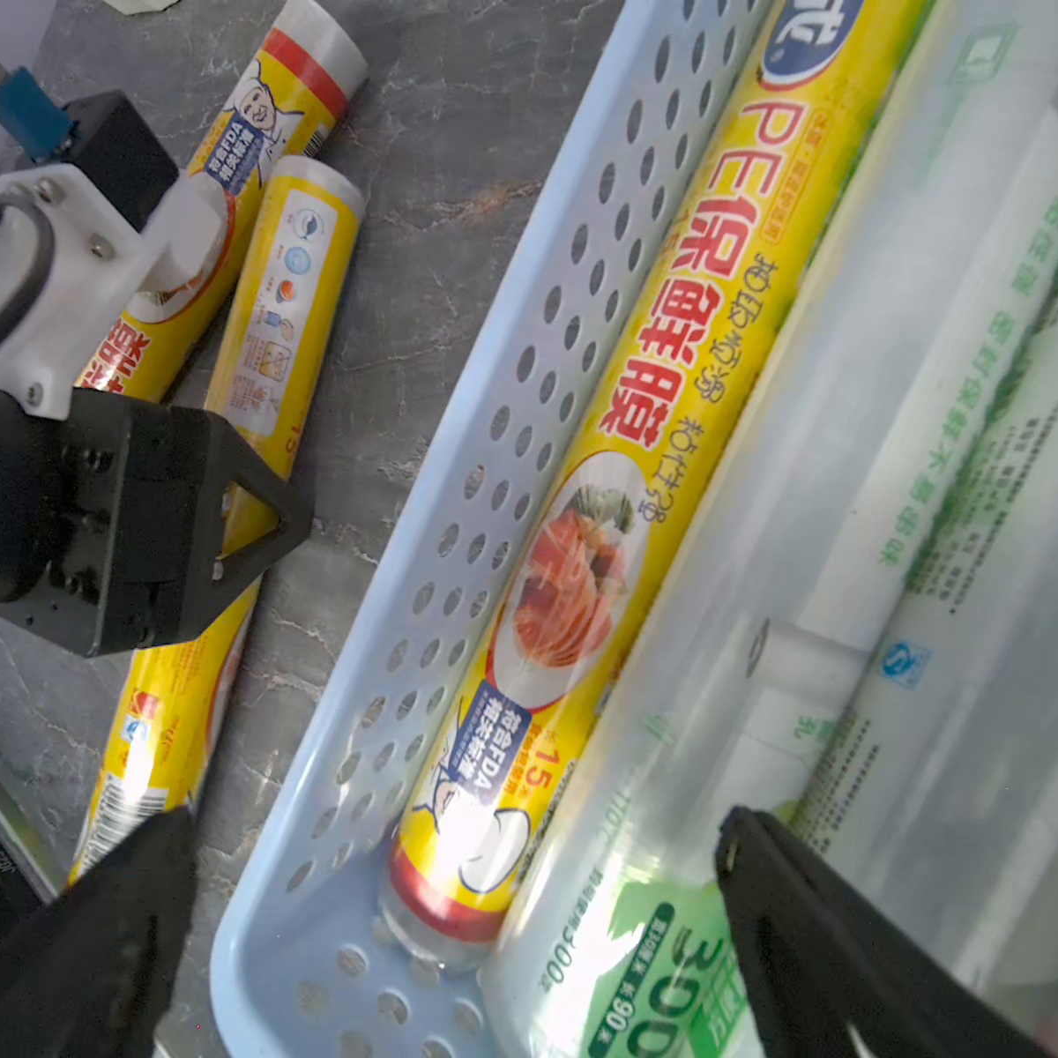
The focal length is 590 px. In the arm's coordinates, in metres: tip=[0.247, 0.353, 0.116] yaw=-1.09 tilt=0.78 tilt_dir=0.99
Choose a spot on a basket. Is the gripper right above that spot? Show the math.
Basket: at (321, 986)
Going straight down, the gripper lands at: (568, 773)
Offset right in the picture ≈ -0.056 m
Offset up in the picture ≈ -0.047 m
Picture right, in the arm's axes = (cos(yaw), sin(yaw)) = (cos(-1.09), sin(-1.09)) = (0.462, -0.887)
Picture up, in the arm's axes = (-sin(yaw), cos(yaw)) = (0.887, 0.462)
Move = offset right × picture right + offset up × picture up = -0.056 × (0.462, -0.887) + (-0.047) × (0.887, 0.462) = (-0.068, 0.028) m
New position = tip + move = (0.247, 0.353) + (-0.068, 0.028) = (0.179, 0.381) m
Length of the move = √((-0.068)² + 0.028²) = 0.074 m
Lined up (within 0.02 m)? 0.074 ≥ 0.02, so no
